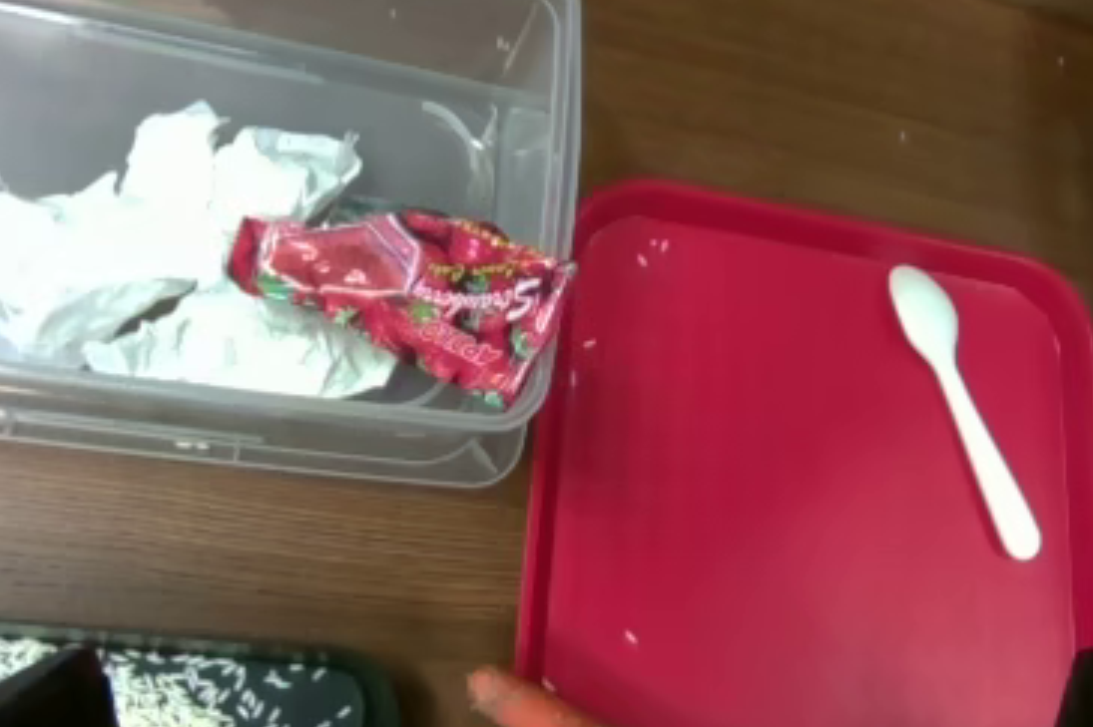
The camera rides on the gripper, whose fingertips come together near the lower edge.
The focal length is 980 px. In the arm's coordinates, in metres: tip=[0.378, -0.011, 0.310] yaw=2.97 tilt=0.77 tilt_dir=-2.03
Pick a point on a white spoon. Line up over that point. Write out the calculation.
White spoon: at (929, 318)
Spot straight below the gripper: (380, 641)
Error right in the image ≈ 0.261 m
Error up in the image ≈ 0.159 m
Image right, in the arm's axes = (cos(yaw), sin(yaw)) = (cos(2.97), sin(2.97)) = (-0.985, 0.171)
Image up, in the arm's axes = (-sin(yaw), cos(yaw)) = (-0.171, -0.985)
Move = error right * image right + error up * image up = 0.261 * (-0.985, 0.171) + 0.159 * (-0.171, -0.985) = (-0.284, -0.112) m
Goal = tip + move = (0.378, -0.011) + (-0.284, -0.112) = (0.094, -0.123) m
Distance to move = sqrt((-0.284)^2 + (-0.112)^2) = 0.305 m
Lined up before moving (within 0.02 m)? 0.305 >= 0.02, so no
